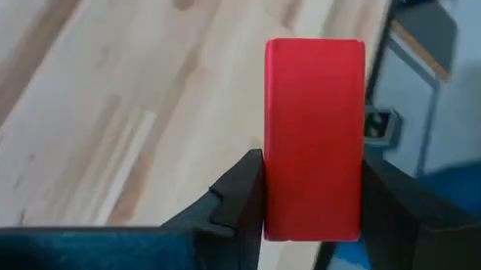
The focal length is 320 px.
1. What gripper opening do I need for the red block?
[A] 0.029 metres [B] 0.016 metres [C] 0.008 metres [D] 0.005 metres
A
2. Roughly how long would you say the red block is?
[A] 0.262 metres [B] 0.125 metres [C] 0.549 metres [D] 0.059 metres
D
